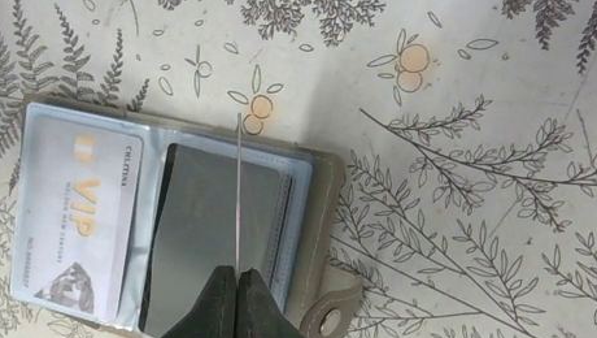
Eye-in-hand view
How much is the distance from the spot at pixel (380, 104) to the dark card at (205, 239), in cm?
8.5 centimeters
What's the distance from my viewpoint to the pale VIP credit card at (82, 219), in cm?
24.4 centimeters
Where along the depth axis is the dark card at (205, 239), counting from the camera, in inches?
8.8 inches
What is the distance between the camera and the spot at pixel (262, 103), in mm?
226 millimeters
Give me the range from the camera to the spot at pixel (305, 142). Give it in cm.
21.9 centimeters
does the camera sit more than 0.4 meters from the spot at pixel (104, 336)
nope
